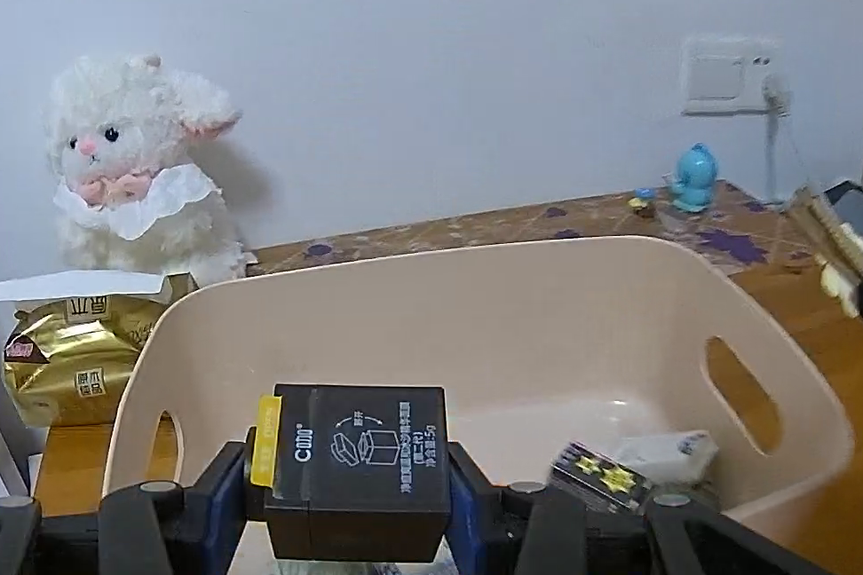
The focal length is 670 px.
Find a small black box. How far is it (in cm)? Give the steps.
Pixel: (360, 458)
Edges: (273, 471), (447, 475)
Apparent span = sqrt((447 - 273)^2 + (475 - 471)^2) = 174 px
Actual span: about 3.6 cm
Distance from the camera = focal length * actual span / apparent span = 670 * 3.6 / 174 = 13.9 cm
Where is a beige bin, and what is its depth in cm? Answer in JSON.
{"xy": [548, 342], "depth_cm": 39.2}
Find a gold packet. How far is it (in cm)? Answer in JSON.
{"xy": [69, 354], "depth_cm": 43.4}
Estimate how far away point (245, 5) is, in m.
0.54
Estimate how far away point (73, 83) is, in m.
0.46
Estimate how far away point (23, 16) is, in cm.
50.2
